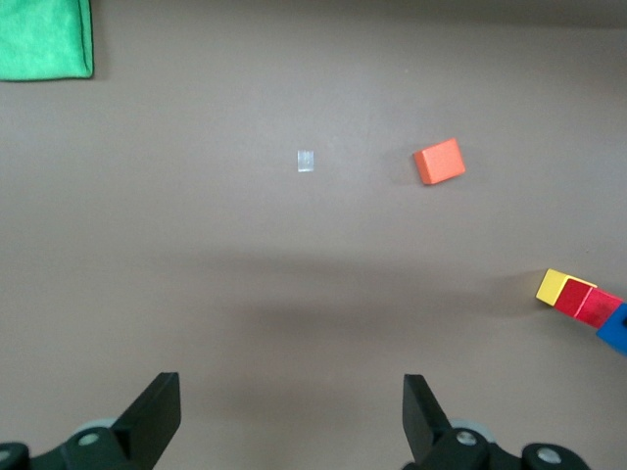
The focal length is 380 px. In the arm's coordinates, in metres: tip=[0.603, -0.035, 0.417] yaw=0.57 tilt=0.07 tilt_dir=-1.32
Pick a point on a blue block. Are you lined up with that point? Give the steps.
Blue block: pixel (612, 332)
Going straight down, the gripper lands at: (316, 237)
Error right in the picture ≈ 0.341 m
Error up in the picture ≈ -0.090 m
Picture right, in the arm's axes = (cos(yaw), sin(yaw)) = (cos(0.57), sin(0.57)) = (0.842, 0.540)
Picture up, in the arm's axes = (-sin(yaw), cos(yaw)) = (-0.540, 0.842)
Move = error right × picture right + error up × picture up = 0.341 × (0.842, 0.540) + (-0.090) × (-0.540, 0.842) = (0.336, 0.108) m
Goal = tip + move = (0.603, -0.035) + (0.336, 0.108) = (0.939, 0.073) m
Length of the move = √(0.336² + 0.108²) = 0.353 m
Lined up (within 0.02 m)? 0.353 ≥ 0.02, so no
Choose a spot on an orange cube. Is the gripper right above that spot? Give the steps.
Orange cube: pixel (438, 162)
Going straight down, the gripper lands at: (316, 237)
Error right in the picture ≈ 0.170 m
Error up in the picture ≈ 0.108 m
Picture right, in the arm's axes = (cos(yaw), sin(yaw)) = (cos(0.57), sin(0.57)) = (0.842, 0.540)
Picture up, in the arm's axes = (-sin(yaw), cos(yaw)) = (-0.540, 0.842)
Move = error right × picture right + error up × picture up = 0.170 × (0.842, 0.540) + 0.108 × (-0.540, 0.842) = (0.085, 0.183) m
Goal = tip + move = (0.603, -0.035) + (0.085, 0.183) = (0.688, 0.148) m
Length of the move = √(0.085² + 0.183²) = 0.202 m
Lined up (within 0.02 m)? 0.202 ≥ 0.02, so no
